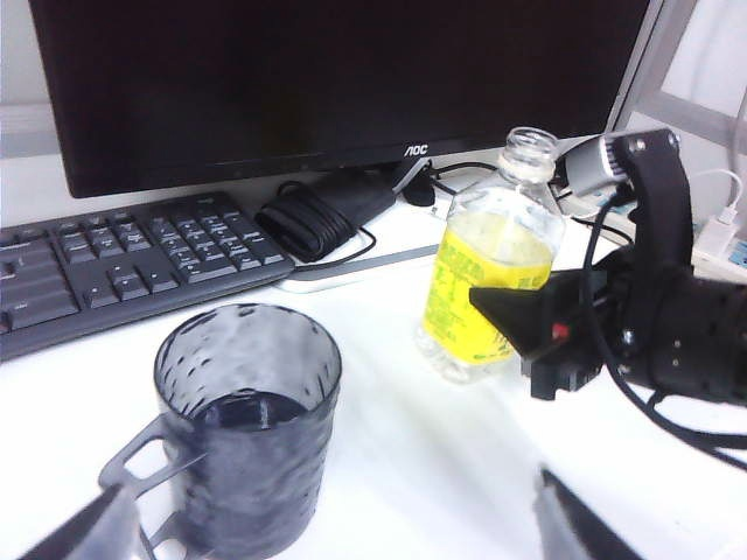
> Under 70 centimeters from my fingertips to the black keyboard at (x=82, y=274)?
yep
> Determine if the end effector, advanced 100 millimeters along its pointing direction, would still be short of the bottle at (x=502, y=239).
yep
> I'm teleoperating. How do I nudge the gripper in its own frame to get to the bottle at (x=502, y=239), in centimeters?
right by 7.4 centimeters; down by 4.5 centimeters; forward by 20.8 centimeters
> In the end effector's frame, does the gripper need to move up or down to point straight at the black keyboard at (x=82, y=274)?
down
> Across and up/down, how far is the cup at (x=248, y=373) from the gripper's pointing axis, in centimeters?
left by 6.1 centimeters; down by 9.3 centimeters
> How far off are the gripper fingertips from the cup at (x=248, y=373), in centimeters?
about 18.5 centimeters
